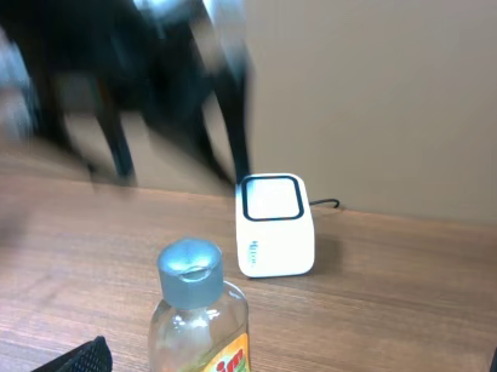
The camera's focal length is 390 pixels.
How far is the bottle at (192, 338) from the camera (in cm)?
20.7
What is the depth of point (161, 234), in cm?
56.2
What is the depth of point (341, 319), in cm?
39.9
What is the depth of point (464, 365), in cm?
34.4
